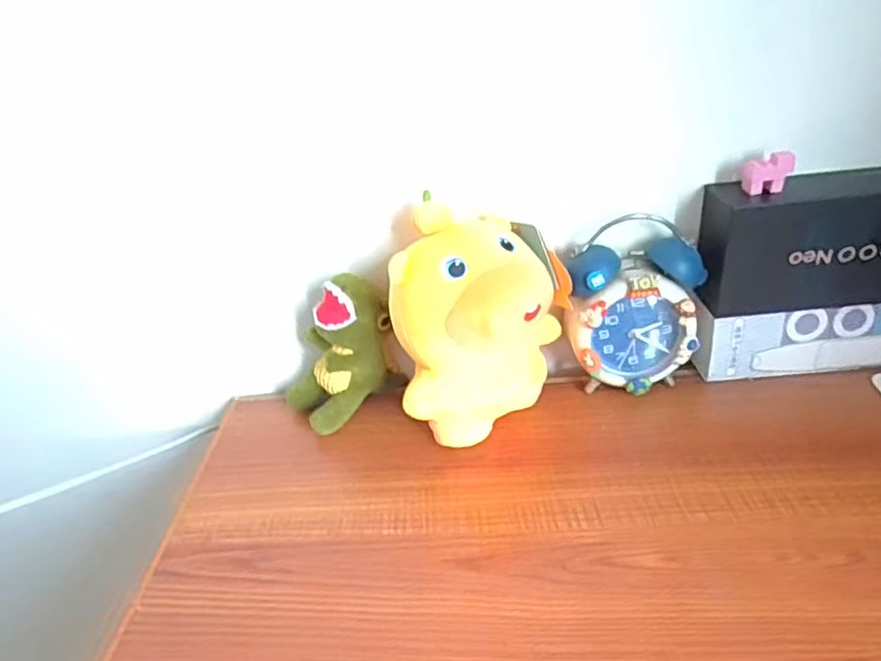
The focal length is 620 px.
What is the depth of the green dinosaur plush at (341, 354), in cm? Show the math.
Edge pixels: (370, 281), (321, 435)
Physical size ≈ 13.6 cm
Apparent size = √((370 - 321)² + (435 - 281)²) = 162 px
Depth = focal length × physical size / apparent size = 620 × 13.6 / 162 = 52.0 cm
